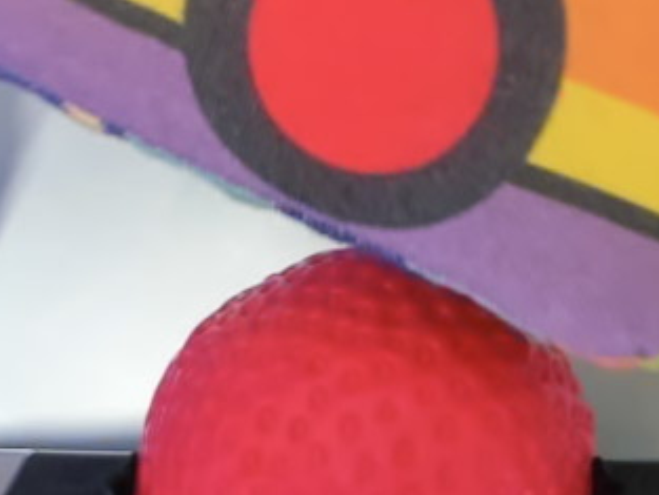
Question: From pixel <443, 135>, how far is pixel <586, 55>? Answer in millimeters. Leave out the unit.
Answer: 11

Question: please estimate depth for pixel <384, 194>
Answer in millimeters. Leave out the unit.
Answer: 76

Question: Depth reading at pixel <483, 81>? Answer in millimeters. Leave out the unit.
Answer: 72

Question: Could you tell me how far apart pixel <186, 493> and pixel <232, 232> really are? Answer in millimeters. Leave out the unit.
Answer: 68

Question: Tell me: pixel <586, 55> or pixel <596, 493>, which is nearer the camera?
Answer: pixel <586, 55>

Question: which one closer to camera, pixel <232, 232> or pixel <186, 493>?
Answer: pixel <186, 493>

